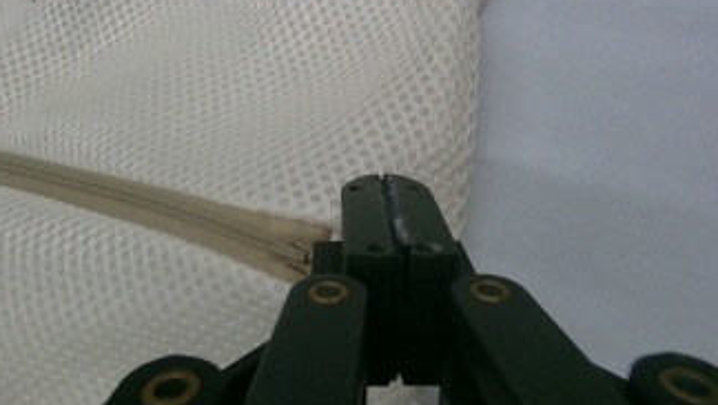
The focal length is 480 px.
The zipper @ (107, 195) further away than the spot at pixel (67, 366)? Yes
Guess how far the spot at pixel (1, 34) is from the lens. About 8.4 inches
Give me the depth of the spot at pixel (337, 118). About 5.7 inches
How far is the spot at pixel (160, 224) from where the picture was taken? About 5.5 inches
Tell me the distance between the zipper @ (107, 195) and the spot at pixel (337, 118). About 3.2 inches
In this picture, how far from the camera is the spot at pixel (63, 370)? About 5.4 inches
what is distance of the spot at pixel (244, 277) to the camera About 4.8 inches
